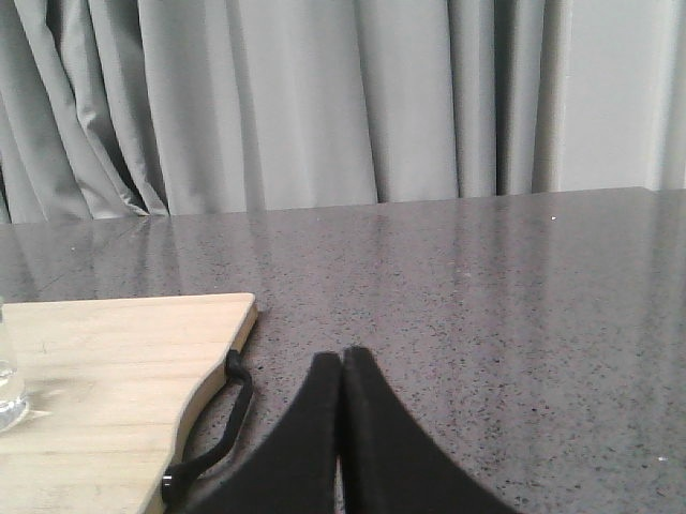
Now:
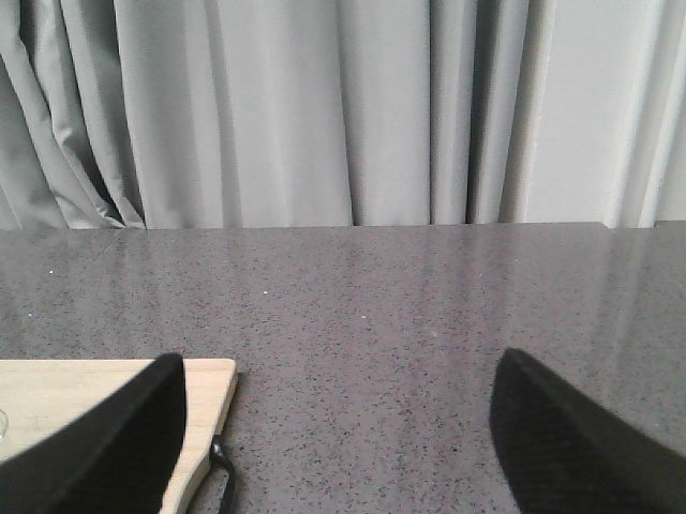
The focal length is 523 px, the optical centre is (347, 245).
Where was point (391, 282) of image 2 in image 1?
[420, 240]
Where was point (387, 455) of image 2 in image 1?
[420, 368]
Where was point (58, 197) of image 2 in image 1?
[84, 188]
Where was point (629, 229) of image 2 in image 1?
[674, 190]
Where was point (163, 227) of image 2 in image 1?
[186, 213]
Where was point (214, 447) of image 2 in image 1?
[231, 360]
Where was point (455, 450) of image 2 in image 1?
[497, 361]
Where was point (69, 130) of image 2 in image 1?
[93, 113]
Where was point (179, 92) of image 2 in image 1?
[200, 74]
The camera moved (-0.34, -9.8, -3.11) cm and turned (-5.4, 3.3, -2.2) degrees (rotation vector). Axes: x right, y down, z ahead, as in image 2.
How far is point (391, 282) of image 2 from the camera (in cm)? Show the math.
Match in image 1: (420, 240)
Lens distortion: small
With the camera's turn undone = (420, 240) rotated by (5.4, -3.3, 2.2) degrees = (391, 193)
Disparity in y = 193 − 282 = -89 px
Pixels from centre = 193 − 245 = -52 px
Depth = (focal length × move down − pixels from centre × move ahead) ÷ disparity = (523 × (-9.8) − (-52) × (-3.11)) ÷ (-89) = (-5125.4 − 161.72) ÷ (-89) = -5287.12 ÷ (-89) = 59.4 cm
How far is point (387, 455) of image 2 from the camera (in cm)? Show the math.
Match in image 1: (420, 368)
Lens distortion: small
With the camera's turn undone = (420, 368) rotated by (5.4, -3.3, 2.2) degrees = (385, 318)
Disparity in y = 318 − 455 = -137 px
Pixels from centre = 318 − 245 = 73 px
Depth = (focal length × move down − pixels from centre × move ahead) ÷ disparity = (523 × (-9.8) − 73 × (-3.11)) ÷ (-137) = (-5125.4 − (-227.03)) ÷ (-137) = -4898.37 ÷ (-137) = 35.8 cm
